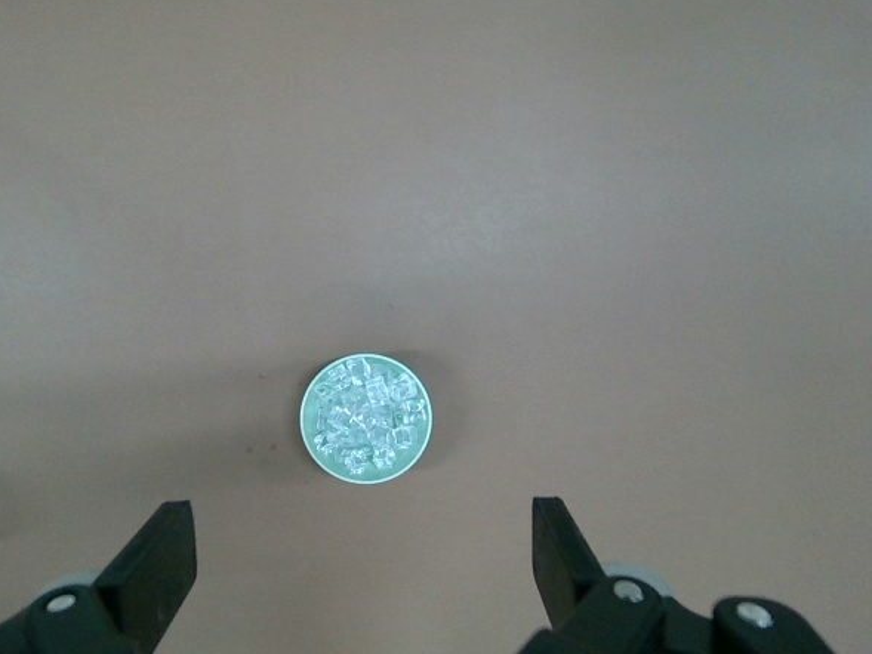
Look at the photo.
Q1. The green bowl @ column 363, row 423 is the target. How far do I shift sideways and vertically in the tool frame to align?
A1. left by 2.5cm, then down by 11.8cm

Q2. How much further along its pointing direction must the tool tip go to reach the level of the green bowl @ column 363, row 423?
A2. 42.5cm

